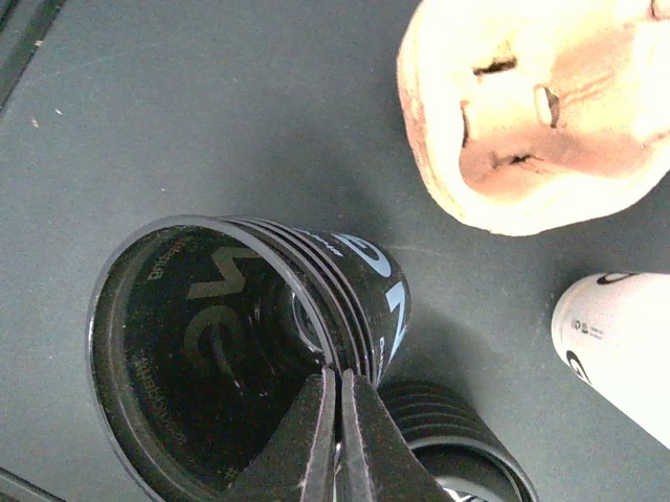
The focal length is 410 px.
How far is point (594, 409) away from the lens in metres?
0.24

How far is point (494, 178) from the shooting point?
0.638 feet

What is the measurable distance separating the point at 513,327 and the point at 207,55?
0.737 ft

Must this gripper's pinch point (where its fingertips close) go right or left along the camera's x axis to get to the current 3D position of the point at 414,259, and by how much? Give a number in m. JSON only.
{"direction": "right", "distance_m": 0.042}

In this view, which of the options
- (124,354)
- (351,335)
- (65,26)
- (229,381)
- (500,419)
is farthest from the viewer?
(500,419)

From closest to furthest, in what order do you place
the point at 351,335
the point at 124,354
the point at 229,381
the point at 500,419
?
the point at 351,335
the point at 124,354
the point at 229,381
the point at 500,419

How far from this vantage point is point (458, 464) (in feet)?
0.55

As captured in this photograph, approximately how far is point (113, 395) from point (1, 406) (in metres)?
0.15

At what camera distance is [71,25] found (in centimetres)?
20.9

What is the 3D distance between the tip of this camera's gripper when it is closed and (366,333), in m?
0.03

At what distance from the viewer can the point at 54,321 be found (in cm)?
22.1

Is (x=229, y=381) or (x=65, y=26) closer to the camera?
(x=229, y=381)

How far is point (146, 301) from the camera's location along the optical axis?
0.473 feet

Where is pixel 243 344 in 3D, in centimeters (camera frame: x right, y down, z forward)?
(-4.2, 4.1, 18.7)

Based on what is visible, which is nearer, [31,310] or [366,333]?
[366,333]

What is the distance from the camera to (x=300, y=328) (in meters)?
0.20

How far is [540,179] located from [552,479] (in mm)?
189

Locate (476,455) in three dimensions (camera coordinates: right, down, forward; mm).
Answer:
(60, 86, 174)

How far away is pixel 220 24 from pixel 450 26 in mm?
121

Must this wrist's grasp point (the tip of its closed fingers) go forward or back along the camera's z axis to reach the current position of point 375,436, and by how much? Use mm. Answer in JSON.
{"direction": "back", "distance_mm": 33}

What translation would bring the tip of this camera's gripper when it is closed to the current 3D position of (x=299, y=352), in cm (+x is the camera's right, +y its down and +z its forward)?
(-1.9, 1.6, 10.7)

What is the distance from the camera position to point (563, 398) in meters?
0.24

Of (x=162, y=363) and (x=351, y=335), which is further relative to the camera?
(x=162, y=363)

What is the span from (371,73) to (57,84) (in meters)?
0.16

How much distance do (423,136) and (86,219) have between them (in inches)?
7.04

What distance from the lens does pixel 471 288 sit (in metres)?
0.23

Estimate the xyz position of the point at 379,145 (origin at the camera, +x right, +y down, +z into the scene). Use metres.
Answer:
(0.023, -0.058, 0.222)
